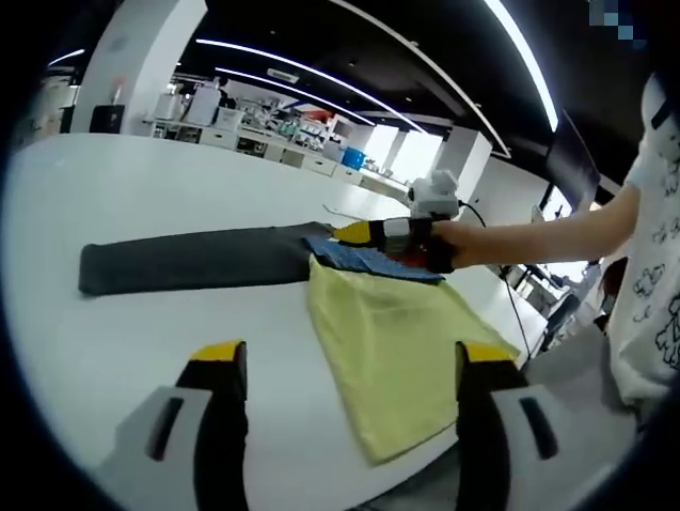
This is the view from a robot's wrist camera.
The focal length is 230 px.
distance from camera to the point at column 478, row 84 ... 223 centimeters
which farther the point at column 227, row 168 vs the point at column 399, row 220 ... the point at column 227, row 168
the point at column 414, row 105 observed depth ... 438 centimeters
